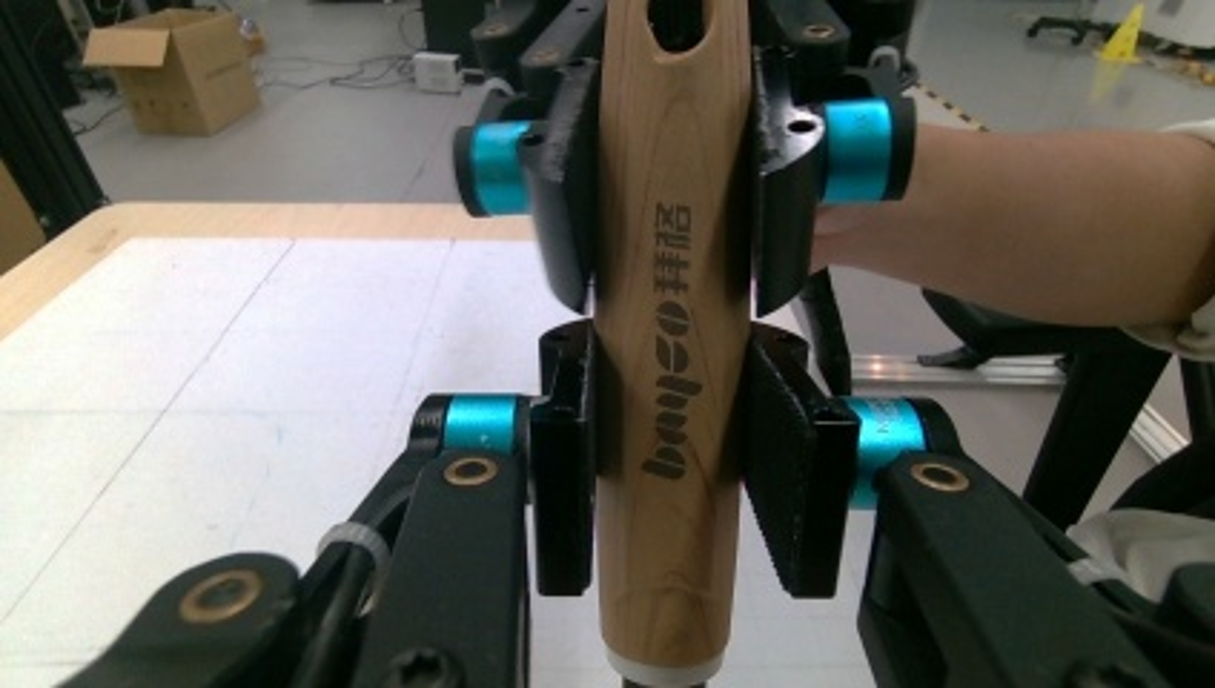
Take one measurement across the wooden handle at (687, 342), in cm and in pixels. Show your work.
Real size: about 2.0 cm
Endpoints: (599, 341), (742, 343)
Apparent size = sqrt((742 - 599)^2 + (343 - 341)^2) = 143 px
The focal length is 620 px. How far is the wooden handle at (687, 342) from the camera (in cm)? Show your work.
Distance = focal length * real size / apparent size = 620 * 2.0 / 143 = 8.7 cm
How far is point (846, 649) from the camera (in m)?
0.25
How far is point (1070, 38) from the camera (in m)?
3.69
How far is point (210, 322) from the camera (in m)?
0.40
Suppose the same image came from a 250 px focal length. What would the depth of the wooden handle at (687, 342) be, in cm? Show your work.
Distance = focal length * real size / apparent size = 250 * 2.0 / 143 = 3.5 cm
